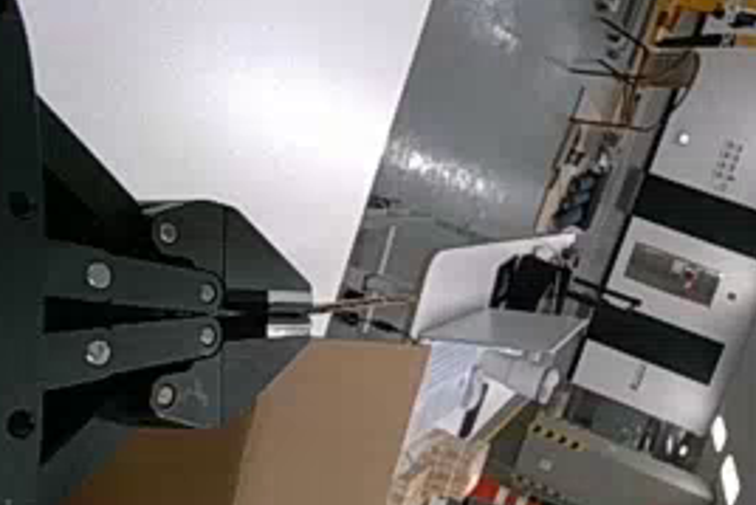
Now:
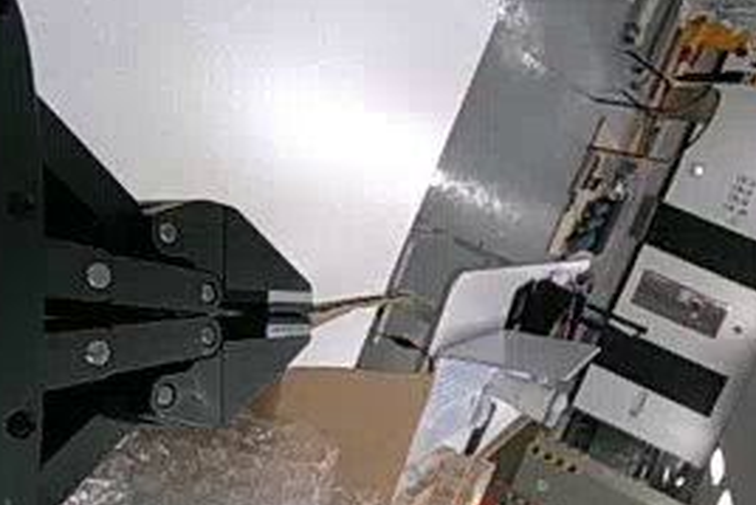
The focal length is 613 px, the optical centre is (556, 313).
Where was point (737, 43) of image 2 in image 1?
[715, 4]
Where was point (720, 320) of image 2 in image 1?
[714, 288]
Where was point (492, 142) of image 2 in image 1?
[469, 120]
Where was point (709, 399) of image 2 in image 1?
[707, 367]
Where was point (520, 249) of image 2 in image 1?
[506, 229]
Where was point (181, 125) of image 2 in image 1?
[75, 90]
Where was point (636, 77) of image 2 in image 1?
[613, 45]
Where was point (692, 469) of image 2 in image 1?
[694, 438]
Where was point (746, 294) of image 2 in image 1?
[738, 261]
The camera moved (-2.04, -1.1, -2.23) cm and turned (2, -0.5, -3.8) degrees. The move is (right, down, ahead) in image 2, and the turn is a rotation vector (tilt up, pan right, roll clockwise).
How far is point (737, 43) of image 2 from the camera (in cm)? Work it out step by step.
Match in image 1: (715, 4)
Lens distortion: small
With the camera's turn undone = (715, 4) rotated by (-2, 0.5, 3.8) degrees = (737, 41)
Disparity in y = 41 - 43 = -2 px, too small to triangulate
Depth: about 591.8 cm
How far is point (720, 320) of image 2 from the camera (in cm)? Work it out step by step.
Match in image 1: (714, 288)
Lens distortion: small
With the camera's turn undone = (714, 288) rotated by (-2, 0.5, 3.8) degrees = (720, 320)
Disparity in x = 720 - 720 = 0 px, too small to triangulate
Depth: about 1059.6 cm
